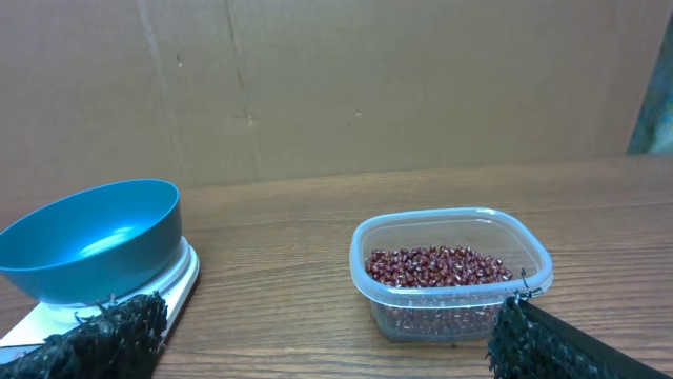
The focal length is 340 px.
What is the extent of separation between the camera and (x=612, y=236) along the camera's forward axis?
40.0 cm

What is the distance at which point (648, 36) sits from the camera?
524mm

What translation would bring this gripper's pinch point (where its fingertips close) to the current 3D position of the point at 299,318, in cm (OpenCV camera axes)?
(-3.4, 9.3, 23.9)

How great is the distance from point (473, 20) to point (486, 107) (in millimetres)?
142

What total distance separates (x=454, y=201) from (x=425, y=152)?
138mm

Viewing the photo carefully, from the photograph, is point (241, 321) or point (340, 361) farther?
point (241, 321)

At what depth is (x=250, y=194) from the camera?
601mm

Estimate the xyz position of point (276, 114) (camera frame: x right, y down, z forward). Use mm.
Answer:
(-101, -129, 597)

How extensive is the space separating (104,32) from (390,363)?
63.6 cm

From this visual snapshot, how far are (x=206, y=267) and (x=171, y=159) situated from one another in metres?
0.306

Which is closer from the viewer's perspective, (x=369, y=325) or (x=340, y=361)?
(x=340, y=361)

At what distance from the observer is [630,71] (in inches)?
21.52

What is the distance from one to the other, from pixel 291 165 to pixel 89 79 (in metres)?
0.375

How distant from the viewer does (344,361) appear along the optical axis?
28.6 cm

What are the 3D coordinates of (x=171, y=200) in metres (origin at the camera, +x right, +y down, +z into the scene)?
(-0.187, 0.014, 0.393)

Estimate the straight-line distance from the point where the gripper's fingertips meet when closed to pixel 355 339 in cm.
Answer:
23.4

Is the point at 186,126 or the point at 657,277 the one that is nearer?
the point at 657,277

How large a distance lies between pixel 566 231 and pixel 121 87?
712 mm

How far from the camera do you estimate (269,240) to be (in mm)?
462

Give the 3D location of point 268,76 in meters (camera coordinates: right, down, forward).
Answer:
(-0.109, -0.187, 0.570)

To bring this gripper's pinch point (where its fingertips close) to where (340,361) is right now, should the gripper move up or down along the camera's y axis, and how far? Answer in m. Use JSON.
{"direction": "down", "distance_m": 0.111}

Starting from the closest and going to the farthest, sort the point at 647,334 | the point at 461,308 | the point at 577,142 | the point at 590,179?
the point at 461,308 < the point at 647,334 < the point at 590,179 < the point at 577,142

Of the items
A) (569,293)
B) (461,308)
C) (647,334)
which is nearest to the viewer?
(461,308)

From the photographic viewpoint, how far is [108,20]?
1.774ft

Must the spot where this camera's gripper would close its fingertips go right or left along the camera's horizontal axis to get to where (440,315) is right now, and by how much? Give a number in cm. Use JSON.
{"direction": "right", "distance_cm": 8.3}

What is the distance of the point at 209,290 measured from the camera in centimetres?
38.3

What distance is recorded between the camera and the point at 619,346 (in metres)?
0.274
